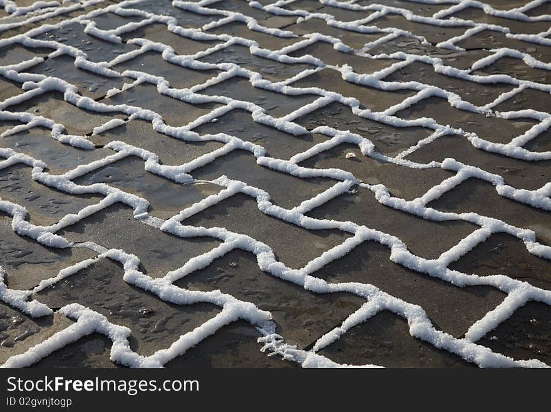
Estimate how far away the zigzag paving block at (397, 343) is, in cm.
185.9
